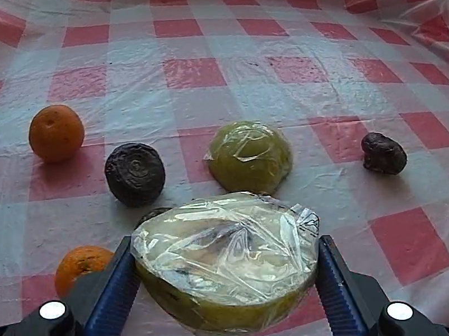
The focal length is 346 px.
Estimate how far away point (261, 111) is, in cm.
30.1
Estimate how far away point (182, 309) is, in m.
0.092
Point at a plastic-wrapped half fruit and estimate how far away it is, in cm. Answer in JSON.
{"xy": [227, 263], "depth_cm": 10.1}
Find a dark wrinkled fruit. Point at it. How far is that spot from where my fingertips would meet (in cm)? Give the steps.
Where the fingertips would meet: at (227, 248), depth ≈ 13.1 cm
Dark wrinkled fruit: at (135, 174), depth ≈ 20.4 cm
Forward = object depth − fingertip depth = 20.4 − 13.1 = 7.3 cm
Right of the fingertips ≈ -5.6 cm
Down from the fingertips ≈ -2.5 cm
Straight-line distance = √(forward² + right² + down²) = √(7.3² + (-5.6)² + (-2.5)²) = 9.5 cm
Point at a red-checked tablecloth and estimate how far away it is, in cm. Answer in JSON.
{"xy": [171, 11], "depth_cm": 44.6}
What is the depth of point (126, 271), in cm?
9.7
